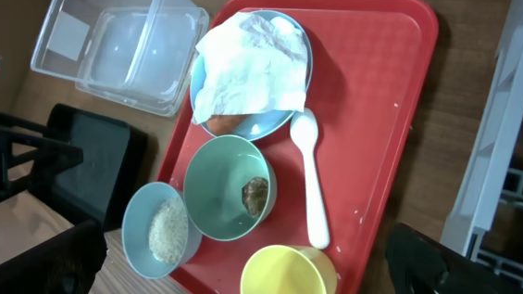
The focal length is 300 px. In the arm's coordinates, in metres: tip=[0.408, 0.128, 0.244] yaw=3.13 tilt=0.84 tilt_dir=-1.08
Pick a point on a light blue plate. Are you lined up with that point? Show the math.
Light blue plate: pixel (267, 124)
Spot straight below the gripper: (359, 222)
Gap right in the picture ≈ -0.100 m
Gap up in the picture ≈ 0.117 m
Picture right, in the arm's axes = (cos(yaw), sin(yaw)) = (cos(3.13), sin(3.13)) = (-1.000, 0.012)
Picture up, in the arm's axes = (-sin(yaw), cos(yaw)) = (-0.012, -1.000)
Move = gap right · picture right + gap up · picture up = -0.100 · (-1.000, 0.012) + 0.117 · (-0.012, -1.000) = (0.099, -0.118) m
Target = tip + move = (0.408, 0.128) + (0.099, -0.118) = (0.507, 0.010) m
Length of the move = √(0.099² + (-0.118)²) = 0.154 m
Lined up (within 0.02 m)? 0.154 ≥ 0.02, so no
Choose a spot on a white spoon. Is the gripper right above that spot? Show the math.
White spoon: pixel (311, 173)
Spot straight below the gripper: (359, 222)
Gap right in the picture ≈ -0.047 m
Gap up in the picture ≈ 0.051 m
Picture right, in the arm's axes = (cos(yaw), sin(yaw)) = (cos(3.13), sin(3.13)) = (-1.000, 0.012)
Picture up, in the arm's axes = (-sin(yaw), cos(yaw)) = (-0.012, -1.000)
Move = gap right · picture right + gap up · picture up = -0.047 · (-1.000, 0.012) + 0.051 · (-0.012, -1.000) = (0.046, -0.052) m
Target = tip + move = (0.408, 0.128) + (0.046, -0.052) = (0.454, 0.076) m
Length of the move = √(0.046² + (-0.052)²) = 0.069 m
Lined up (within 0.02 m)? 0.069 ≥ 0.02, so no
